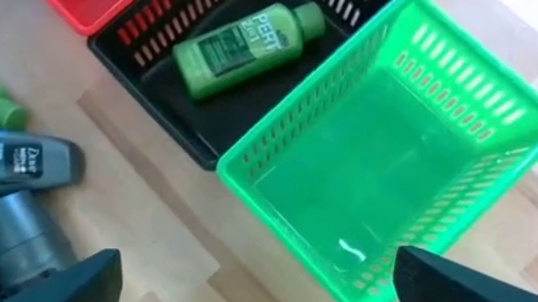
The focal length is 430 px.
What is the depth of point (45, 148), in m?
0.271
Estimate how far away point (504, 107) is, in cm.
23.7
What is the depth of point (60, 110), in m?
0.300
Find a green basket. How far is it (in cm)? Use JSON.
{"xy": [492, 117], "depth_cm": 24.8}
